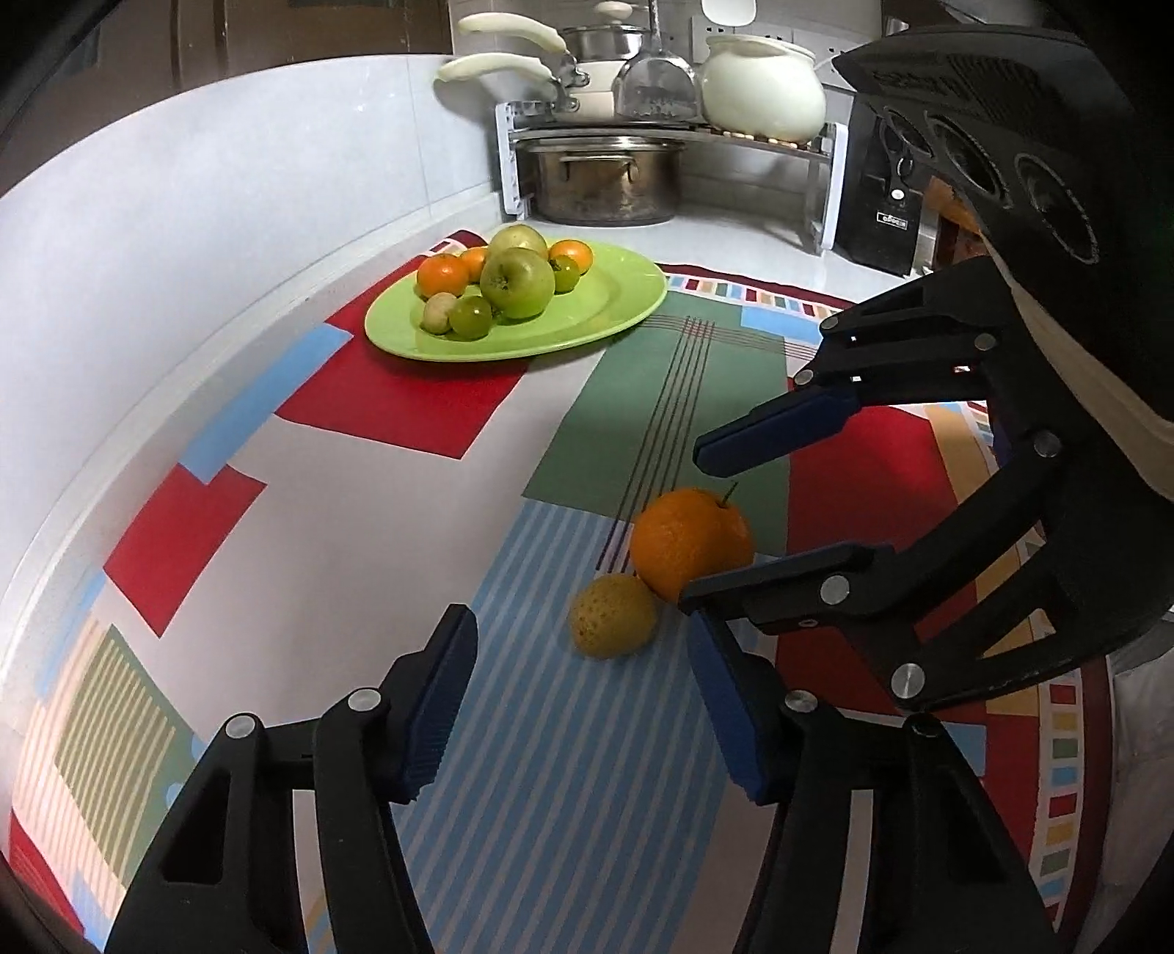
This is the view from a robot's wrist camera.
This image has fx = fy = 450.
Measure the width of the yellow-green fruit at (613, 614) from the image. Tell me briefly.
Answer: About 0.027 m across.
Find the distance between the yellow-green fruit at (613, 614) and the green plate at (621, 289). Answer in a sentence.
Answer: I'd say 0.255 m.
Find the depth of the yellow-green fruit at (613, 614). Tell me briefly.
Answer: 0.128 m from the camera.
